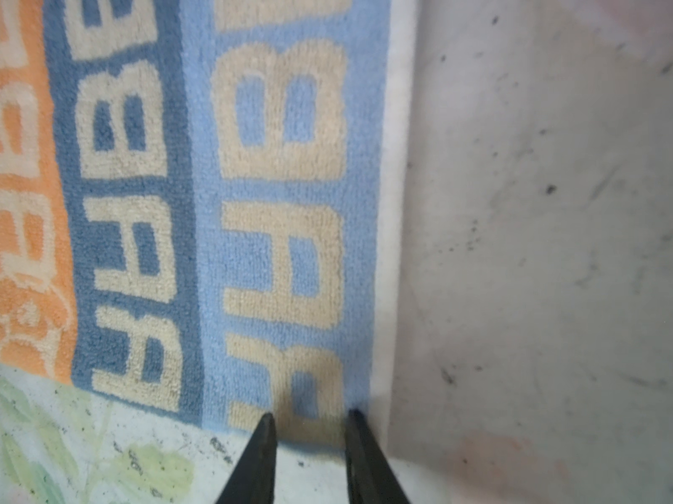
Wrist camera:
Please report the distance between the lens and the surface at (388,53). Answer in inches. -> 2.9 inches
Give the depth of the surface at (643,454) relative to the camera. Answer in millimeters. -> 78 millimeters
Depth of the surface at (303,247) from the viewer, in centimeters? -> 8.4 centimeters
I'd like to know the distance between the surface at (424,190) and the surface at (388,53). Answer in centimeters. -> 3.3 centimeters
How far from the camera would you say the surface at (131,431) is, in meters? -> 0.123 meters
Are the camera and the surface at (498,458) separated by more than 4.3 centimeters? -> yes
